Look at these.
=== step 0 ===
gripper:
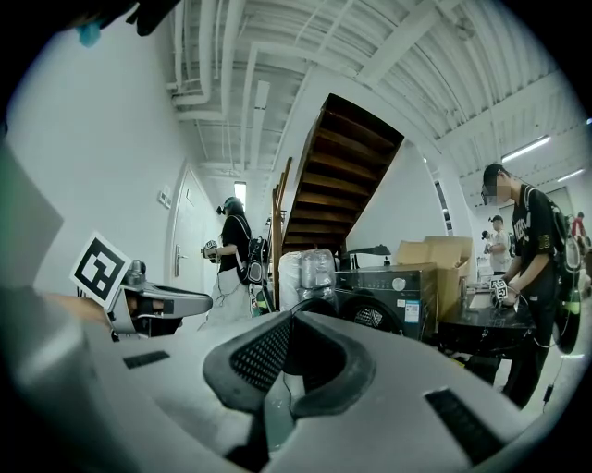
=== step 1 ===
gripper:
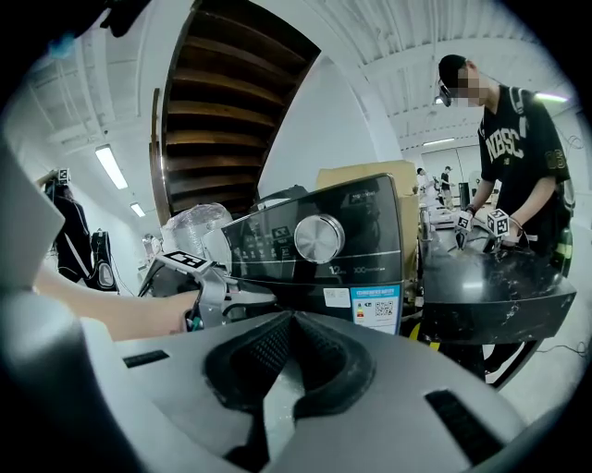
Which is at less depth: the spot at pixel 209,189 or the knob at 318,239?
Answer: The knob at 318,239
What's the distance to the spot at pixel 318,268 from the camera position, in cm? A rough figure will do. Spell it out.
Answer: Twenty centimetres
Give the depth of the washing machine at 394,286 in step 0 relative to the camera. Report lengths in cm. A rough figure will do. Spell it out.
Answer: Fifty-eight centimetres
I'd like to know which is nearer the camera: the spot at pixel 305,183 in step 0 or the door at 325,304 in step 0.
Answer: The door at 325,304 in step 0
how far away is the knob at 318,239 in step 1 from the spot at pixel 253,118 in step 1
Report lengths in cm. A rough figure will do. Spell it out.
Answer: One hundred sixty-seven centimetres
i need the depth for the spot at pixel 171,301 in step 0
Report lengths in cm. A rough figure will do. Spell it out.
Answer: Twelve centimetres
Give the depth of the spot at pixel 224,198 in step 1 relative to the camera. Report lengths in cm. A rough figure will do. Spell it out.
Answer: One hundred seventy-six centimetres
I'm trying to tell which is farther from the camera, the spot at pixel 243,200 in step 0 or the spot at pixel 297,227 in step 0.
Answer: The spot at pixel 243,200 in step 0
